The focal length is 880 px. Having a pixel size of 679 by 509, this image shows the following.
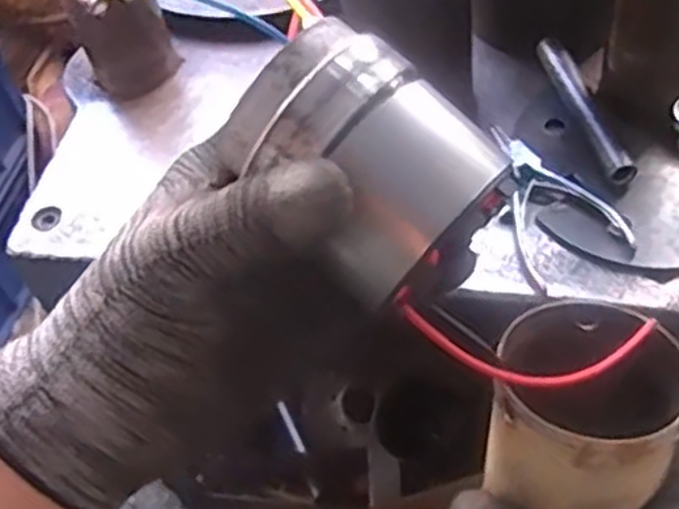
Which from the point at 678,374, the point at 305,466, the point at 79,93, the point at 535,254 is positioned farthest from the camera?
the point at 305,466

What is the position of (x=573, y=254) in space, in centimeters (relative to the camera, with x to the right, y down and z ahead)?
(15.4, 0.0, 56.7)

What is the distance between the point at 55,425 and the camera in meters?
0.291

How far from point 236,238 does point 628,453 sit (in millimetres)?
157

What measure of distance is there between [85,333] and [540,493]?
0.175 meters

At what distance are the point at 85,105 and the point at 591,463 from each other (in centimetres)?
53.8

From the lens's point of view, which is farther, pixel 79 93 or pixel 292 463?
pixel 292 463

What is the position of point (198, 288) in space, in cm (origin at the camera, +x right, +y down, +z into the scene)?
(-4.2, 1.0, 27.2)

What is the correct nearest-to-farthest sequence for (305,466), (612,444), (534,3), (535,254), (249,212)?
(249,212)
(612,444)
(535,254)
(534,3)
(305,466)

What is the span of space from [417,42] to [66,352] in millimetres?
367

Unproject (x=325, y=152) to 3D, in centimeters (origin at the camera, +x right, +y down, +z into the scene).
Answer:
(-0.4, -3.1, 26.6)

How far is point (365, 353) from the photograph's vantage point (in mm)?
938

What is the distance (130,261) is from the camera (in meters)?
0.274

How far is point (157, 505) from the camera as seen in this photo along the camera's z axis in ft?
3.213

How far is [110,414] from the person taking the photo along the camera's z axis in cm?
28.9

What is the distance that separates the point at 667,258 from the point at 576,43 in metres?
0.197

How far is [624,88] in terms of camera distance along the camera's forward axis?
60.8 centimetres

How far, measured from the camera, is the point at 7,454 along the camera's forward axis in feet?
0.970

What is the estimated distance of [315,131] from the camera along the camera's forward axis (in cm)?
26.7

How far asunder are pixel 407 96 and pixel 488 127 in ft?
1.202

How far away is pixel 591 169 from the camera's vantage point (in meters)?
0.605

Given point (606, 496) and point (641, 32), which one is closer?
point (606, 496)
